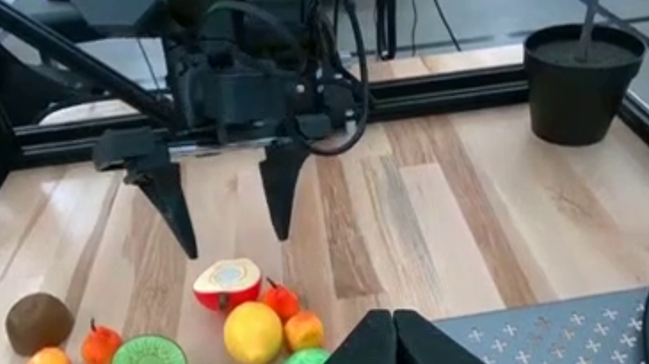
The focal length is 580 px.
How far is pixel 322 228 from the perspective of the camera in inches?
21.87

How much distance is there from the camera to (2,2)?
0.615 m

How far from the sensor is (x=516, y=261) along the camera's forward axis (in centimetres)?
49.2

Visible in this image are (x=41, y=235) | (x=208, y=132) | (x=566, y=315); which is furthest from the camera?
(x=41, y=235)

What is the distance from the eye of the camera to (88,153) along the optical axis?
70.5 centimetres

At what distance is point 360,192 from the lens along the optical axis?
1.963 ft

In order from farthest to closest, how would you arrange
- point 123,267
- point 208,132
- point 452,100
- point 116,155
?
point 452,100
point 123,267
point 208,132
point 116,155

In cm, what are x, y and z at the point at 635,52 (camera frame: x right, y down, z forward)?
(32.5, -13.4, 60.5)

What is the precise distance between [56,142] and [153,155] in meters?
0.385

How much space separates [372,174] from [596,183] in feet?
0.748

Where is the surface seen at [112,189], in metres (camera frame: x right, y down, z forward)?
(-0.236, 0.009, 0.651)

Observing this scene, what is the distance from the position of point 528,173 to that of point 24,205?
54.9cm

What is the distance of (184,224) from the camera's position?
0.425 metres

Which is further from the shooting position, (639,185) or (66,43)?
(66,43)

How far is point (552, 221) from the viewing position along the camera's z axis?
1.750ft

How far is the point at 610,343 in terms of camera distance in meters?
0.247

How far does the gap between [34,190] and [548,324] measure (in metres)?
0.599

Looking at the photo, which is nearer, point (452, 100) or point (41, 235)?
point (41, 235)

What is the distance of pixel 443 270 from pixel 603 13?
11.264ft

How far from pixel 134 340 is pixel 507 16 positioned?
11.385 feet

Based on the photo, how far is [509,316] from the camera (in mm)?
265

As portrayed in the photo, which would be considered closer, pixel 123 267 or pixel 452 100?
pixel 123 267

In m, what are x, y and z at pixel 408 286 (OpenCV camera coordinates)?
(0.071, 0.089, 0.479)
